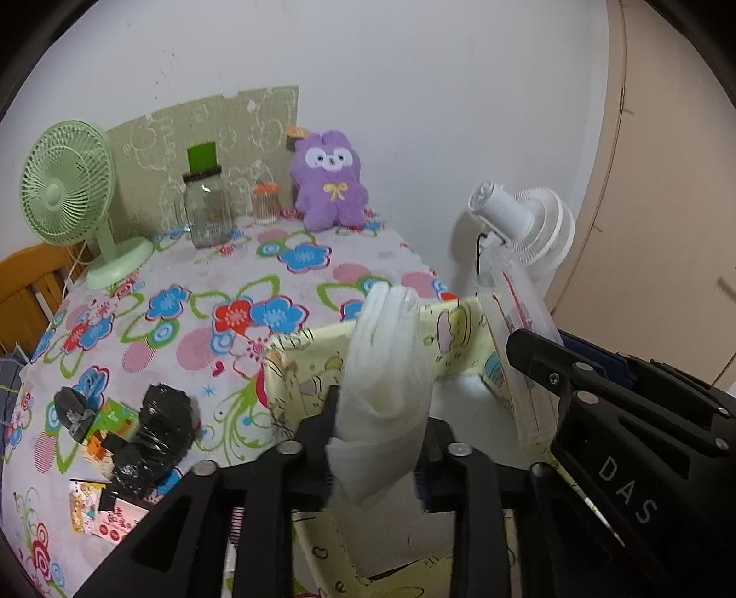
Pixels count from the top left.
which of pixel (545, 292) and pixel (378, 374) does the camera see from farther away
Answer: pixel (545, 292)
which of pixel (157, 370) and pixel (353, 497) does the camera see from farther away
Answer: pixel (157, 370)
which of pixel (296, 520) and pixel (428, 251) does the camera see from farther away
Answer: pixel (428, 251)
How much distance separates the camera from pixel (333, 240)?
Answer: 0.466 meters
